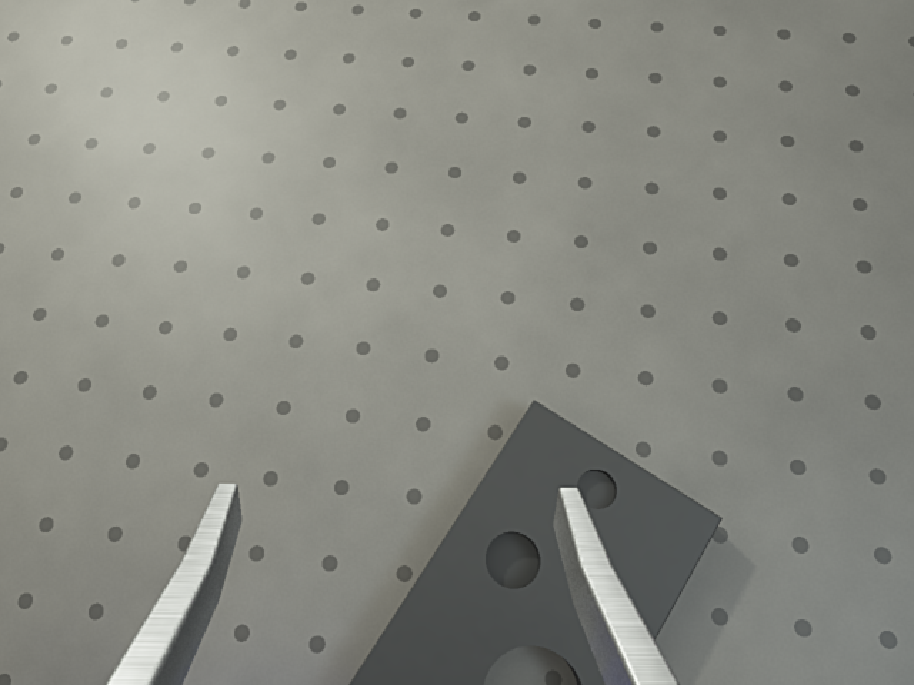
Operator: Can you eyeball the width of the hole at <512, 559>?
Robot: 1.9 cm.
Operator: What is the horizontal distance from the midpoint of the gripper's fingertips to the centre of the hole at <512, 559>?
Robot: 3.2 cm.
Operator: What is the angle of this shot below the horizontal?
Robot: 72°.
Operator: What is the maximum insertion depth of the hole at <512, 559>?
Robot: 0.8 cm.
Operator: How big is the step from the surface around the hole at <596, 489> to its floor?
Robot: 0.4 cm.
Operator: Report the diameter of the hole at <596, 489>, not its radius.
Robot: 1.4 cm.
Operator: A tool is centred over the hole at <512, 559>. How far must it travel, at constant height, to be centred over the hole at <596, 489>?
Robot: 3.9 cm.
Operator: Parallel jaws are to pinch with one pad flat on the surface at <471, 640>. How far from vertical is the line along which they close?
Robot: 0°.
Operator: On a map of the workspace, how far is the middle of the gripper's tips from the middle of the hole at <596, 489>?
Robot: 6.3 cm.
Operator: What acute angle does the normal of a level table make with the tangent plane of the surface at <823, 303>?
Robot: 90°.
